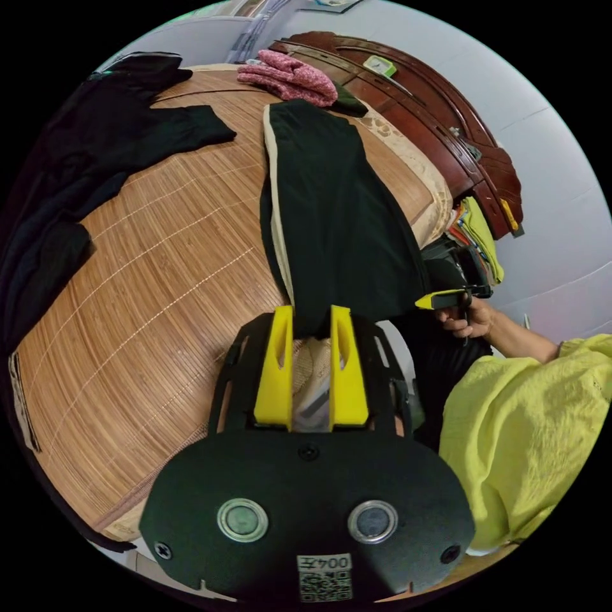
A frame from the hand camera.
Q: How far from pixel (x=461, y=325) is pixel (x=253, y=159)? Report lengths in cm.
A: 47.8 centimeters
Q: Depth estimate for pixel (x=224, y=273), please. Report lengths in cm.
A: 17.5 centimeters
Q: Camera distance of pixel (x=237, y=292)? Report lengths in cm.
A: 17.7 centimeters
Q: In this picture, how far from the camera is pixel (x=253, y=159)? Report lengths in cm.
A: 23.3 centimeters
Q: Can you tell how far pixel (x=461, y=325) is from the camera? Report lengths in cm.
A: 26.5 centimeters
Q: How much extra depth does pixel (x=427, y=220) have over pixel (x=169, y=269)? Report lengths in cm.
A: 33.7 centimeters
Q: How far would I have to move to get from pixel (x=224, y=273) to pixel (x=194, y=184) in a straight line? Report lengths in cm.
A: 14.8 centimeters
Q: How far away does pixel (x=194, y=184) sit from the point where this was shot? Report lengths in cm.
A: 17.8 centimeters
